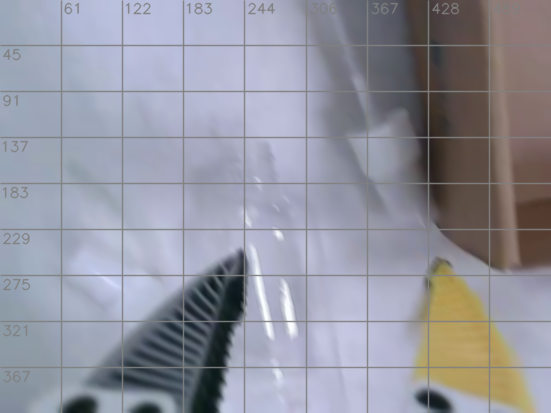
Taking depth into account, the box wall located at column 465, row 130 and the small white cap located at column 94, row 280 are 14.4 cm apart.
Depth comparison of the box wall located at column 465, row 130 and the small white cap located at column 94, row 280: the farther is the small white cap.
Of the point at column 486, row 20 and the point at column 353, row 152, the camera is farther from the point at column 353, row 152.
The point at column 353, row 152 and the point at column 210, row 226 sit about 6.1 cm from each other.
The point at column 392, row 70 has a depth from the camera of 13.5 cm.
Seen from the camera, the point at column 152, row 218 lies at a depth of 15.2 cm.
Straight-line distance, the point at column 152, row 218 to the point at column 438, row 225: 10.7 cm.
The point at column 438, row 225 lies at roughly 14.2 cm from the camera.
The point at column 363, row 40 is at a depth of 13.2 cm.
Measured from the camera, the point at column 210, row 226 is 15.3 cm away.
